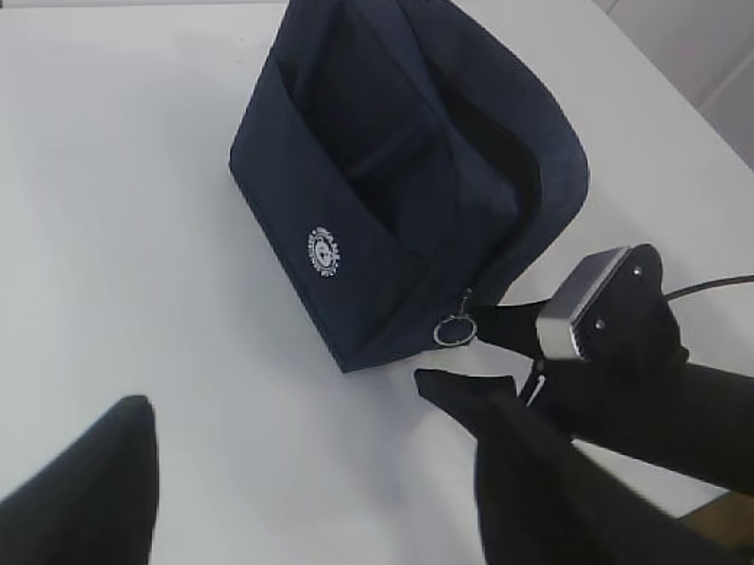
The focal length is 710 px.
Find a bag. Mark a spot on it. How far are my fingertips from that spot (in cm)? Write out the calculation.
Where the fingertips would meet: pixel (319, 445), depth ≈ 12.0 cm
Bag: pixel (410, 168), depth ≈ 40.9 cm
Ahead = object depth - fingertip depth = 40.9 - 12.0 = 28.9 cm
Right of the fingertips ≈ 5.8 cm
Down from the fingertips ≈ -8.3 cm
Distance = √(ahead² + right² + down²) = √(28.9² + 5.8² + (-8.3)²) = 30.6 cm
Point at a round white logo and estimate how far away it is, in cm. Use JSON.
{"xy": [323, 248], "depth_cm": 48.6}
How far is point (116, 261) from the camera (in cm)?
50.7
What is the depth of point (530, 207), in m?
0.40
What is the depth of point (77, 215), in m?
0.52
